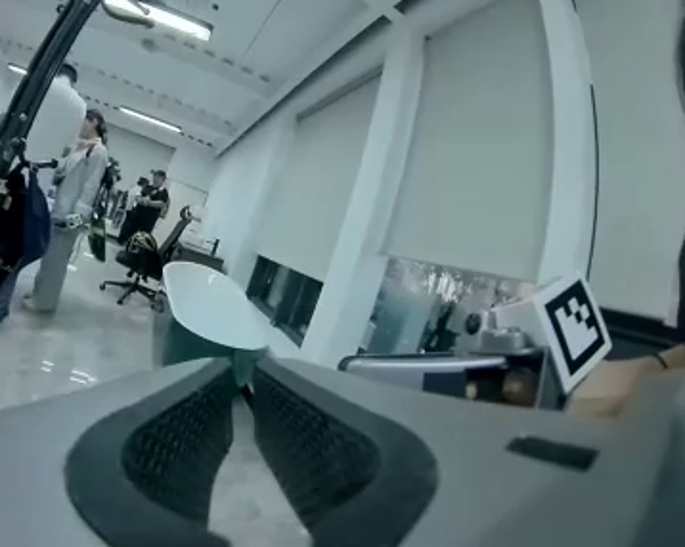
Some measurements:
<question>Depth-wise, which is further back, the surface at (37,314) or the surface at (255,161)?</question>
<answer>From the camera's viewpoint, the farther of the surface at (37,314) and the surface at (255,161) is the surface at (255,161).</answer>
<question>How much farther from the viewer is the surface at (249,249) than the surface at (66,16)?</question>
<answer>The extra depth of the surface at (249,249) over the surface at (66,16) is 2.85 m.</answer>
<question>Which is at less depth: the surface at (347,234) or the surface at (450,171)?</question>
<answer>In the depth comparison of the surface at (347,234) and the surface at (450,171), the closer one is the surface at (450,171).</answer>
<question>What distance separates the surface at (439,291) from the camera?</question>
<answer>Seen from the camera, the surface at (439,291) lies at a depth of 1.77 m.</answer>
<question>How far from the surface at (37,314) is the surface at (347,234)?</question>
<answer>The 3D distance between the surface at (347,234) and the surface at (37,314) comes to 2.21 m.</answer>
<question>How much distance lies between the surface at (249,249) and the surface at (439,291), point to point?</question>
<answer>Measured point to point, the surface at (249,249) and the surface at (439,291) are 2.06 m apart.</answer>
